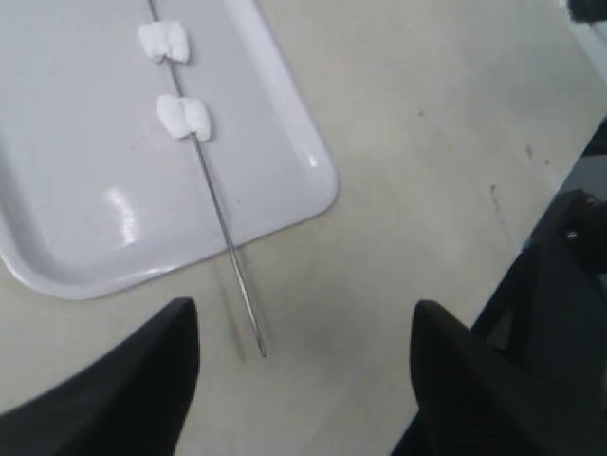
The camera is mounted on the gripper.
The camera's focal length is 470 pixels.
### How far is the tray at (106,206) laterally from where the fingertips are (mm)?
96 millimeters to the left

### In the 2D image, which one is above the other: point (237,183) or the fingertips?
Point (237,183)

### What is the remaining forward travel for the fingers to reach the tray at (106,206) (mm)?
Around 111 millimeters

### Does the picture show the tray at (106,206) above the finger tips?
Yes

